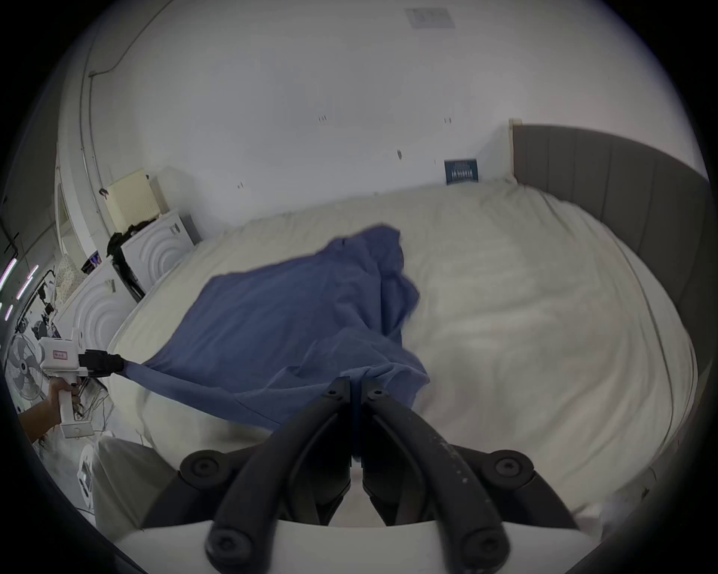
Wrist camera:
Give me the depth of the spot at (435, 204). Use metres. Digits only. 0.669
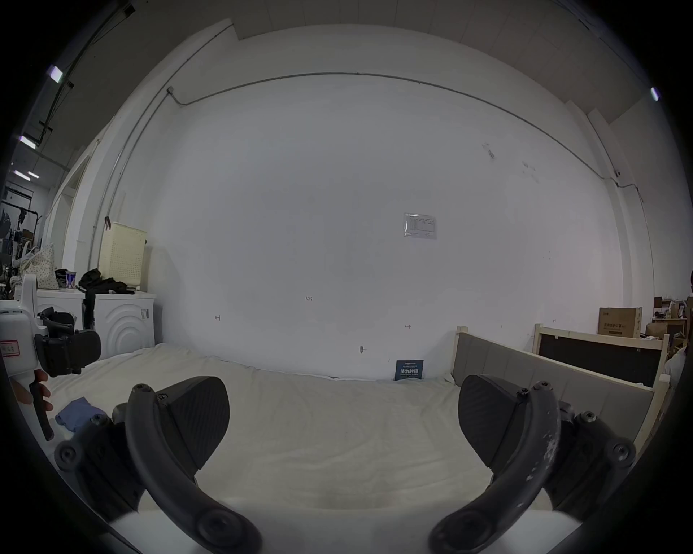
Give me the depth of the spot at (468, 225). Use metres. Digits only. 1.241
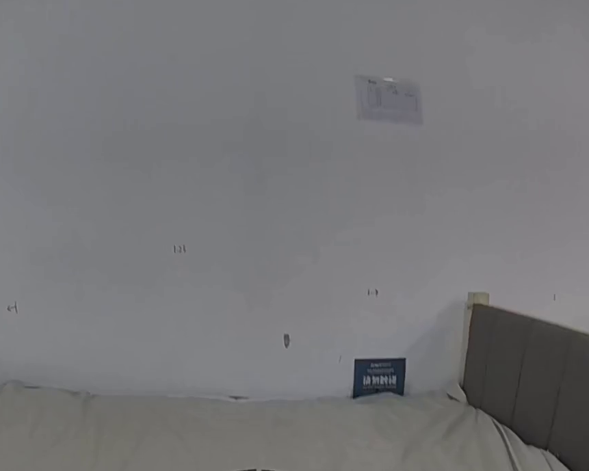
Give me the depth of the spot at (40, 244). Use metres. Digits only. 1.140
